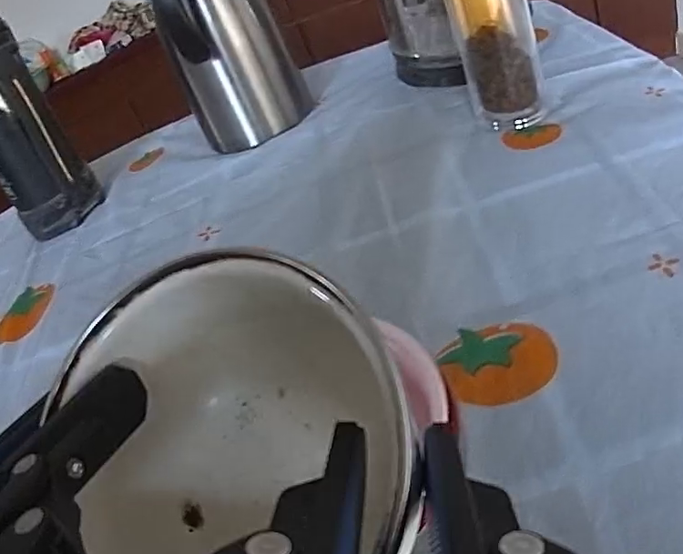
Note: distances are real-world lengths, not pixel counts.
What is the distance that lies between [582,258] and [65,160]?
57.1 centimetres

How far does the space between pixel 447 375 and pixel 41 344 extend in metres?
0.375

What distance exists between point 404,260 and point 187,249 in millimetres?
212

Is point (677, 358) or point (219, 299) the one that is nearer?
point (219, 299)

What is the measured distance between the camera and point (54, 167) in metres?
0.593

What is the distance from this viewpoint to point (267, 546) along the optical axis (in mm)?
76

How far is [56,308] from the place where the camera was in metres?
0.493

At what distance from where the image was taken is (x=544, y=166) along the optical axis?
38.7 centimetres

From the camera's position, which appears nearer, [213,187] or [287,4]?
[213,187]

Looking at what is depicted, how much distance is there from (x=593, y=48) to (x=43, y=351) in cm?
61.9

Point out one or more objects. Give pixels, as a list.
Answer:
- pink bowl (419, 378)

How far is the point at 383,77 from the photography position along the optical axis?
0.618 metres

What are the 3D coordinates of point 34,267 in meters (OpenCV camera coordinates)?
(-0.367, -0.014, 0.595)

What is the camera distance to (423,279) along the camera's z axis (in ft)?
1.113

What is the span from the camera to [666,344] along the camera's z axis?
0.242 m

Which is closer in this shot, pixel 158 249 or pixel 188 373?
pixel 188 373

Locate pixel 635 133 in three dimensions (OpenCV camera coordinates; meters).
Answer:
(0.224, -0.114, 0.378)

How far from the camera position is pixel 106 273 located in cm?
50.6
